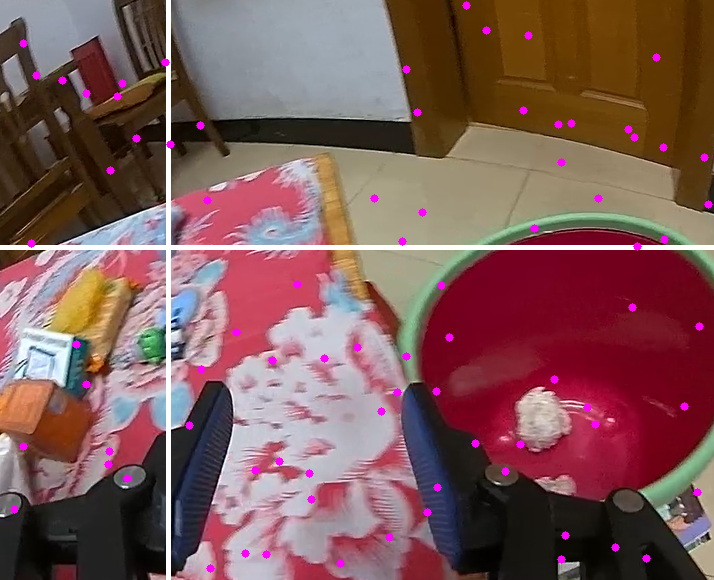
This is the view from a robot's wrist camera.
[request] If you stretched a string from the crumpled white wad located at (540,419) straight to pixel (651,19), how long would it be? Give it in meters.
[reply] 1.213 m
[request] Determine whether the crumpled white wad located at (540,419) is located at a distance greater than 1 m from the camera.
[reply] no
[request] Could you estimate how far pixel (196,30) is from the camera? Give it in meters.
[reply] 1.533 m
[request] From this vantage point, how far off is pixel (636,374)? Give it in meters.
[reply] 0.380 m
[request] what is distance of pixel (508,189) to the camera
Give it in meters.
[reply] 1.237 m
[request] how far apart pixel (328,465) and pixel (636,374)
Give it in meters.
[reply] 0.343 m
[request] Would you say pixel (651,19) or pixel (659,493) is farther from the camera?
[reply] pixel (651,19)
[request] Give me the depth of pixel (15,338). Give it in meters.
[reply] 0.363 m
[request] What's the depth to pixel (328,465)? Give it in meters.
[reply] 0.217 m
